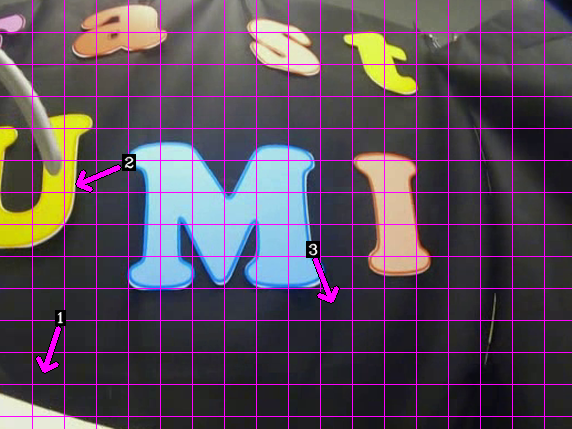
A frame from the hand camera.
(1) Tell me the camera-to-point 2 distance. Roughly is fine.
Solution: 54 cm
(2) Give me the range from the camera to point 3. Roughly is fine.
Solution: 66 cm
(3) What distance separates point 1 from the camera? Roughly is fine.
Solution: 43 cm
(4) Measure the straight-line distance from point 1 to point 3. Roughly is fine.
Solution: 55 cm
